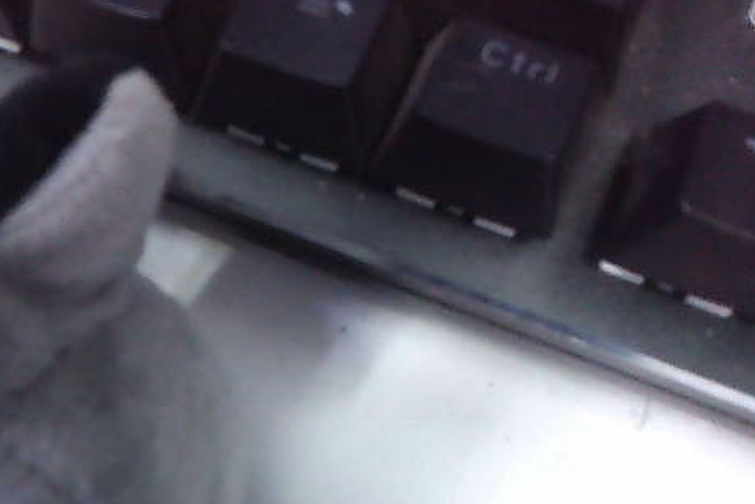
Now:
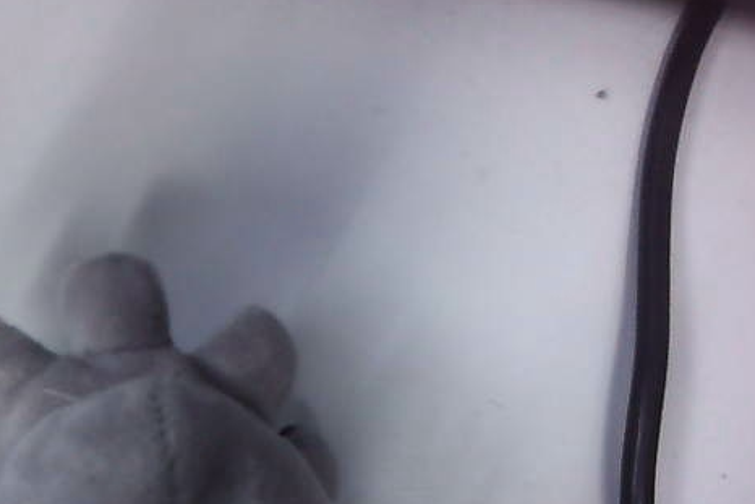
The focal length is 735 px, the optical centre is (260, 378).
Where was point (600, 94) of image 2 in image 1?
out of view
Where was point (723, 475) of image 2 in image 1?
out of view
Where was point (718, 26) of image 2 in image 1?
out of view
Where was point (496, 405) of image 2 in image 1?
out of view
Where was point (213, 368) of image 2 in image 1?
moved
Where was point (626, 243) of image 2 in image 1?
out of view
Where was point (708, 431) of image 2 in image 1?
out of view
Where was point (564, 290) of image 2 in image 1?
out of view
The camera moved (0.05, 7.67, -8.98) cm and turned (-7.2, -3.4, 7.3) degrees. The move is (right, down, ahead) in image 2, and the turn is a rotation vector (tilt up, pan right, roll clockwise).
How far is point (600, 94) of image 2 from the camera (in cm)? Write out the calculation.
Match in image 1: out of view, so can't triangulate
Depth by eye ≈ 18.9 cm
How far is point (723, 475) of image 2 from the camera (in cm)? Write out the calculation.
Match in image 1: out of view, so can't triangulate
Depth by eye ≈ 17.8 cm
